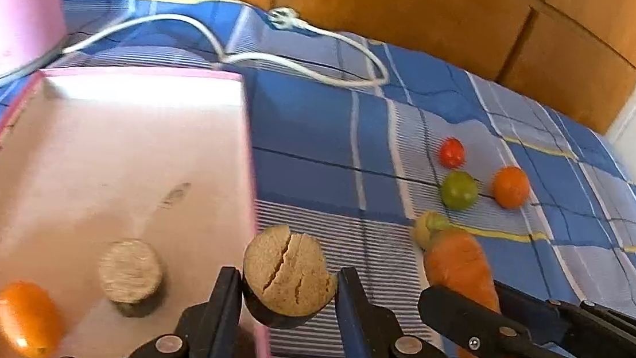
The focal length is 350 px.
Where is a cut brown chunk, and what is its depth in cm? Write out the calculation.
Pixel: (290, 272)
Edge pixels: (246, 286), (326, 263)
Size in the image = √((326 - 246)² + (286 - 263)²) = 83 px
Physical size ≈ 2.7 cm
Depth = focal length · physical size / size in the image = 350 · 2.7 / 83 = 11.4 cm
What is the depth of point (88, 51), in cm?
32.3
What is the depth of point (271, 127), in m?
0.29
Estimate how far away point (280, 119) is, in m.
0.30
